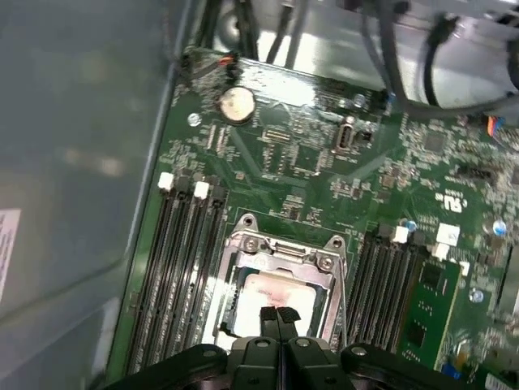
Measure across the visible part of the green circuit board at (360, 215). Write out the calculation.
Real size ≈ 22.7 cm
Endpoints: (159, 152), (509, 262)
Size in pixels = √((509 - 159)² + (262 - 152)²) = 367 px
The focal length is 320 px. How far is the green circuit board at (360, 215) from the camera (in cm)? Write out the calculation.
Distance from the camera = focal length · real size / size in pixels = 320 · 22.7 / 367 = 19.8 cm
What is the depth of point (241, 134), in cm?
19.6
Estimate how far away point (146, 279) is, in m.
0.193
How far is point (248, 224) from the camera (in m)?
0.197
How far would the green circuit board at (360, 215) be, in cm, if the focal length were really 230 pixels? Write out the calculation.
Distance from the camera = focal length · real size / size in pixels = 230 · 22.7 / 367 = 14.2 cm
